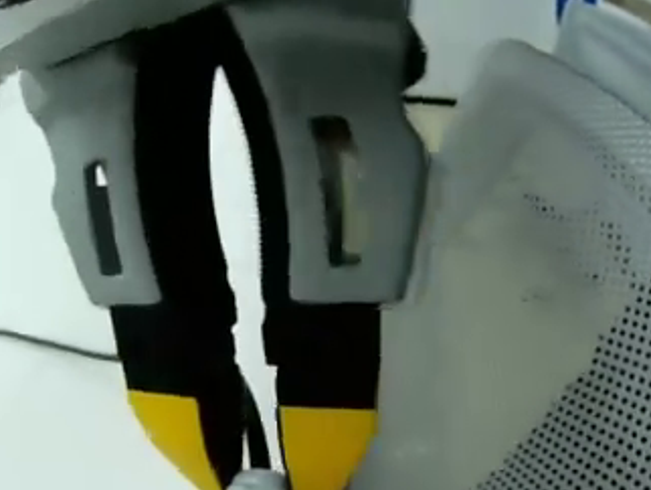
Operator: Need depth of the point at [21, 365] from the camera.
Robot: 29.1 cm
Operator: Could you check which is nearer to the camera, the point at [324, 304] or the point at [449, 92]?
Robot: the point at [324, 304]
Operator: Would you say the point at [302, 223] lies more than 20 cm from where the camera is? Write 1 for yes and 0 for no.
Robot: 0
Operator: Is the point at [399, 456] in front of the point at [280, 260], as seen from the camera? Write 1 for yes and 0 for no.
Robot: 0
